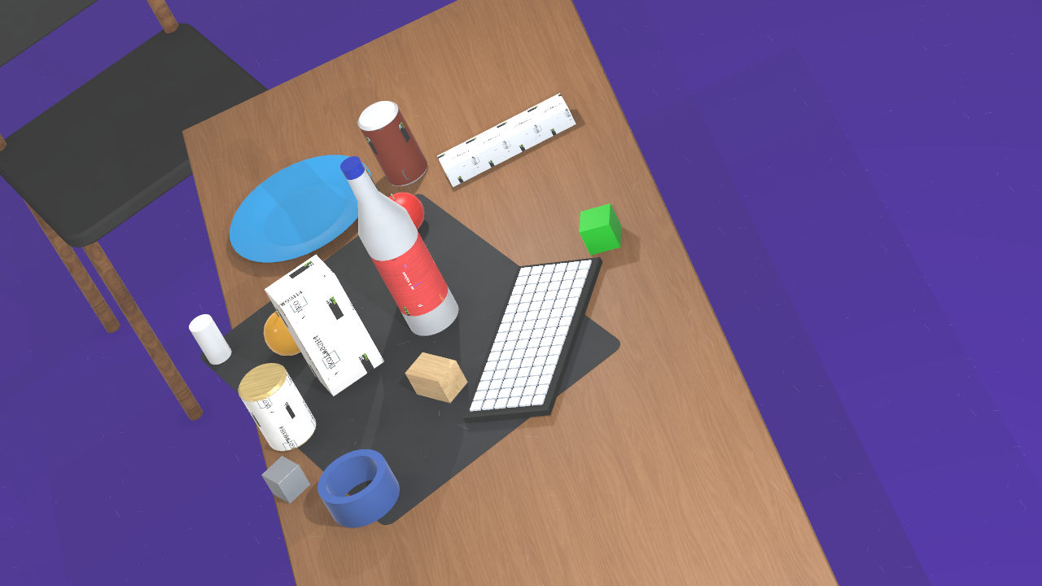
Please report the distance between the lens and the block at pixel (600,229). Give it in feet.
15.6 ft
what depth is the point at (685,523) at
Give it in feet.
14.1 ft
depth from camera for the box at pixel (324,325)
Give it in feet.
15.4 ft
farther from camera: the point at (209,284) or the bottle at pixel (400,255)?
The point at (209,284)
